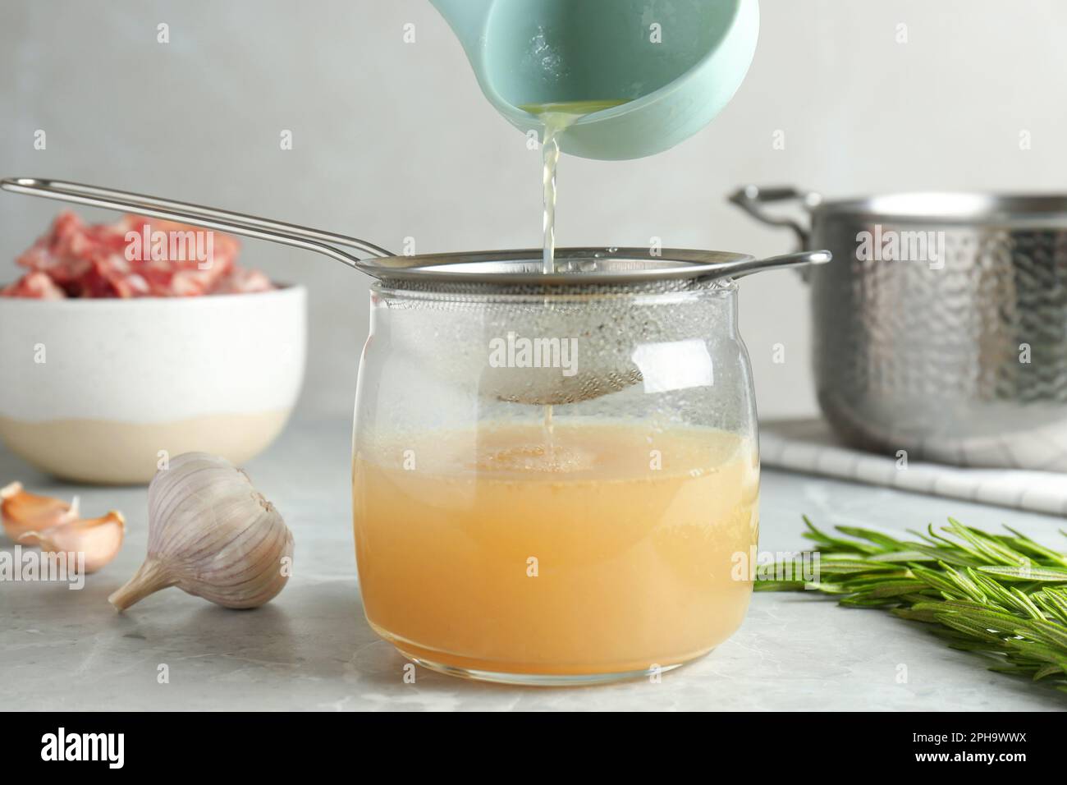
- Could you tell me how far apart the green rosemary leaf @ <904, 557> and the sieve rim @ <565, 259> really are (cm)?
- roughly 13.9 cm
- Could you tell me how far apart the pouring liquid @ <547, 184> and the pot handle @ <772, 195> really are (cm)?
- roughly 26.1 cm
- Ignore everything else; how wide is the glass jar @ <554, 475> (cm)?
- roughly 10.6 cm
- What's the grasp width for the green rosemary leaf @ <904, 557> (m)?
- roughly 0.003 m
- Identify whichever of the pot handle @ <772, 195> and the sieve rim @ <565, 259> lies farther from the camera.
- the pot handle
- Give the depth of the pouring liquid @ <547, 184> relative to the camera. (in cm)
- roughly 56.7 cm
